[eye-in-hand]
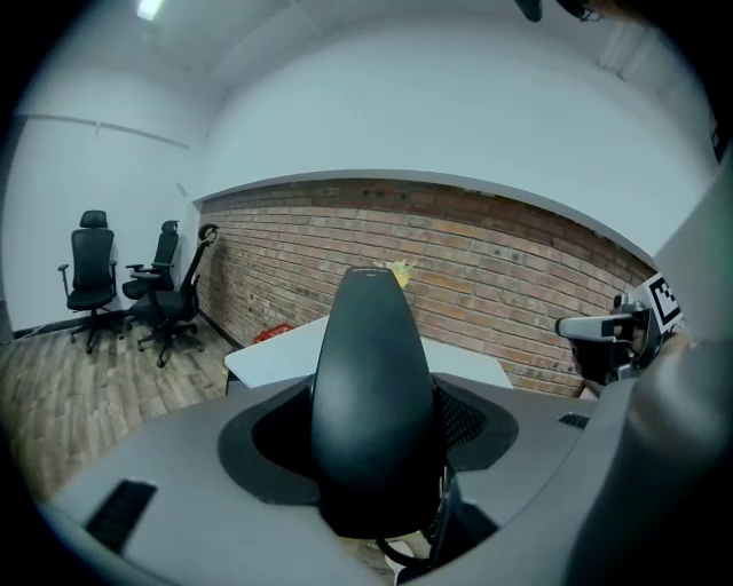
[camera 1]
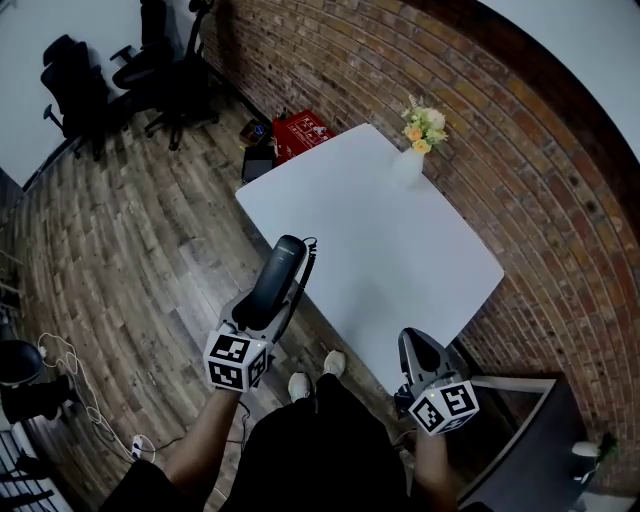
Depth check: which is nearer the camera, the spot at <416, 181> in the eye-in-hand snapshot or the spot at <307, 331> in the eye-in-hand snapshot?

Between the spot at <416, 181> in the eye-in-hand snapshot and the spot at <307, 331> in the eye-in-hand snapshot, the one closer to the camera is the spot at <307, 331> in the eye-in-hand snapshot.

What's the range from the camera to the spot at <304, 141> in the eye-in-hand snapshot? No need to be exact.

The camera sees the spot at <304, 141> in the eye-in-hand snapshot at a depth of 72 centimeters.

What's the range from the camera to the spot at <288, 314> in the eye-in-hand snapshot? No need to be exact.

Looking through the camera, the spot at <288, 314> in the eye-in-hand snapshot is about 103 centimeters away.

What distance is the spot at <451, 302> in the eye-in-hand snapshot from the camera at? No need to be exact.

The spot at <451, 302> in the eye-in-hand snapshot appears at a camera distance of 69 centimeters.

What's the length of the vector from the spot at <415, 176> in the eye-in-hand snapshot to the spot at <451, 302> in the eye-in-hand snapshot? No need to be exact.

Between the spot at <415, 176> in the eye-in-hand snapshot and the spot at <451, 302> in the eye-in-hand snapshot, the distance is 55 centimeters.

